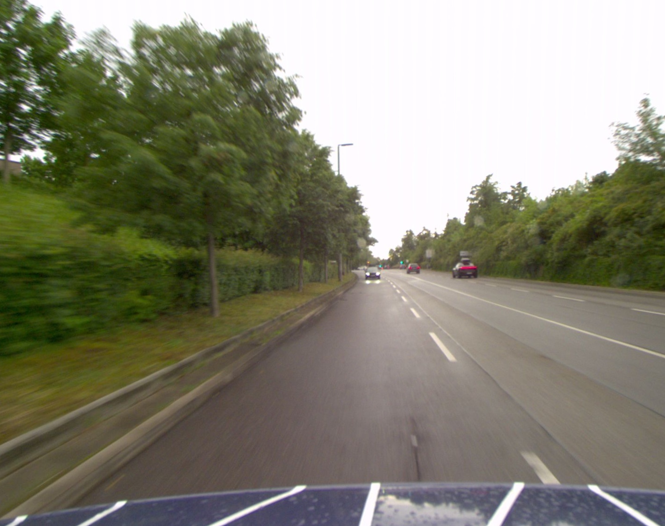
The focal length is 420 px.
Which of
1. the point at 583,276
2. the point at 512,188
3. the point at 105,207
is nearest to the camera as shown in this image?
the point at 105,207

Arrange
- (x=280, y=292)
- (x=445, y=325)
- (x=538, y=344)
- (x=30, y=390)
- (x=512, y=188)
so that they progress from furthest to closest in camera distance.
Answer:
(x=512, y=188)
(x=280, y=292)
(x=445, y=325)
(x=538, y=344)
(x=30, y=390)

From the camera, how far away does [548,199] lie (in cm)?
3415

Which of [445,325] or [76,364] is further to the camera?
[445,325]

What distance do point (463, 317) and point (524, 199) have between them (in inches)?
1249

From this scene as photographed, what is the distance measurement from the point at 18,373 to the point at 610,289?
2189 centimetres

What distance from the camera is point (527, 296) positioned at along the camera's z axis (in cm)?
1910

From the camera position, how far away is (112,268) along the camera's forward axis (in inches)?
282

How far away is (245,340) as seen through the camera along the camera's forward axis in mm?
8485

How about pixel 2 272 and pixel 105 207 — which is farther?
pixel 105 207

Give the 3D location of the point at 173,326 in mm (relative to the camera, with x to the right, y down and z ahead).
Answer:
(-3154, 1303, 9051)

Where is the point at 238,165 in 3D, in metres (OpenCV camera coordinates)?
(-1.41, -1.53, 6.94)

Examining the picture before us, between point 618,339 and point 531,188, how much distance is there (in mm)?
41775

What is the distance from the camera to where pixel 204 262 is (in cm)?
1054

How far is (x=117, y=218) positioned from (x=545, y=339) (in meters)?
8.81

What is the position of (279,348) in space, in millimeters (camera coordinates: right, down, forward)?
(-1005, 1765, 8849)

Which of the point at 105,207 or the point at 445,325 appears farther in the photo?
the point at 445,325

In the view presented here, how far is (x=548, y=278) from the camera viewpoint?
89.9 ft

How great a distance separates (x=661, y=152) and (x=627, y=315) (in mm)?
12253

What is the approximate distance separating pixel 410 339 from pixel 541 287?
58.8ft

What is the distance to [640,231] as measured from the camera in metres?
18.2

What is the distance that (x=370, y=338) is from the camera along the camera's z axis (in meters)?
9.93

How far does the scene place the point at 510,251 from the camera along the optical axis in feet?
122
